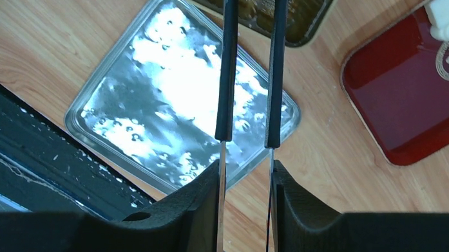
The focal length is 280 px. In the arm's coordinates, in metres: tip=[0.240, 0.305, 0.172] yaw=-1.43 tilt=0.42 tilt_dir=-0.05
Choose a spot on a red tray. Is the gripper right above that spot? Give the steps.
Red tray: pixel (420, 110)
Where the gripper would land: (240, 84)
Error right in the picture ≈ 0.203 m
Error up in the picture ≈ -0.034 m
Picture right, in the arm's axes = (cos(yaw), sin(yaw)) = (cos(-1.43), sin(-1.43)) = (0.140, -0.990)
Picture up, in the arm's axes = (-sin(yaw), cos(yaw)) = (0.990, 0.140)
Move = error right · picture right + error up · picture up = 0.203 · (0.140, -0.990) + (-0.034) · (0.990, 0.140) = (-0.005, -0.206) m
Goal = tip + move = (0.240, 0.305) + (-0.005, -0.206) = (0.235, 0.099) m
Length of the move = √((-0.005)² + (-0.206)²) = 0.206 m
Lined up (within 0.02 m)? 0.206 ≥ 0.02, so no
